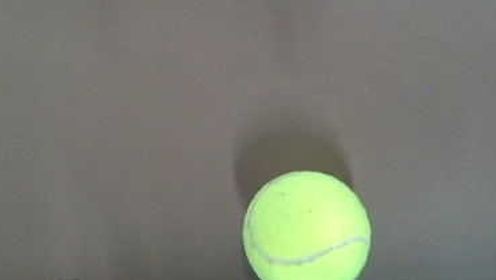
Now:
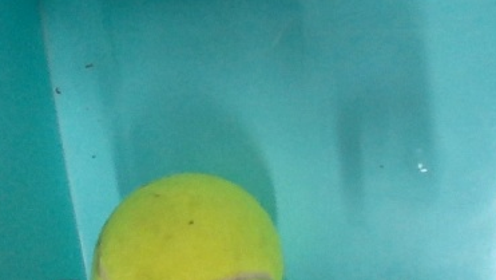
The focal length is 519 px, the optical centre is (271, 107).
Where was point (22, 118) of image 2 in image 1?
out of view
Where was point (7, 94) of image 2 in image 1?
out of view
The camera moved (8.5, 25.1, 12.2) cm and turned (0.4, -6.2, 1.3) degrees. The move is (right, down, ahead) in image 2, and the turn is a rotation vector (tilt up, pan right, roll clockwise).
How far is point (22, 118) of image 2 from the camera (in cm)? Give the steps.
Match in image 1: out of view, so can't triangulate
Estimated depth ≈ 20.2 cm
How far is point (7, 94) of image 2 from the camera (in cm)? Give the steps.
Match in image 1: out of view, so can't triangulate
Estimated depth ≈ 19.6 cm
